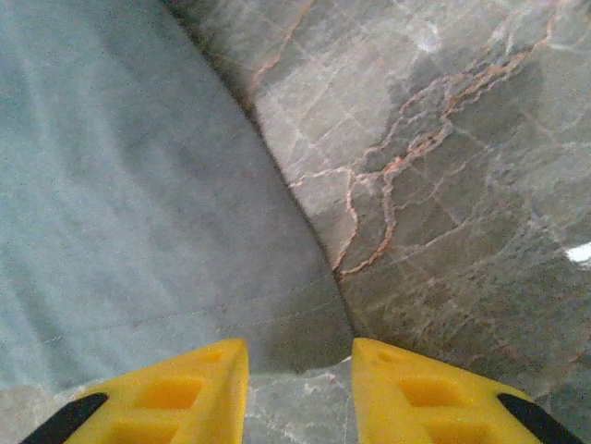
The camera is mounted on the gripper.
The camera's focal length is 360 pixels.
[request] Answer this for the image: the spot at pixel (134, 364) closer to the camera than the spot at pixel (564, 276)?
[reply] no
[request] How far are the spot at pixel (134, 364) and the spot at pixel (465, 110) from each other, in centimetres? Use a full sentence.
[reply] Going straight from the spot at pixel (134, 364) to the spot at pixel (465, 110) covers 13.4 cm.
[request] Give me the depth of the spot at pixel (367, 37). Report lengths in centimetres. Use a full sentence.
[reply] From the lens, the spot at pixel (367, 37) is about 7.5 cm away.
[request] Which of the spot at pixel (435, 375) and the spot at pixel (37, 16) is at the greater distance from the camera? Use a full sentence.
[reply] Of the spot at pixel (435, 375) and the spot at pixel (37, 16), the one sitting further away is the spot at pixel (37, 16).
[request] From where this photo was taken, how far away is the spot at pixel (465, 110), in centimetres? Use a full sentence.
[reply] Along the camera's viewing axis, the spot at pixel (465, 110) is 7.2 cm out.
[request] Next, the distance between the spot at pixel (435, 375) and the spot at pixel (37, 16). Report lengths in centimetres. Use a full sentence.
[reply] The segment joining the spot at pixel (435, 375) and the spot at pixel (37, 16) has a length of 14.1 cm.
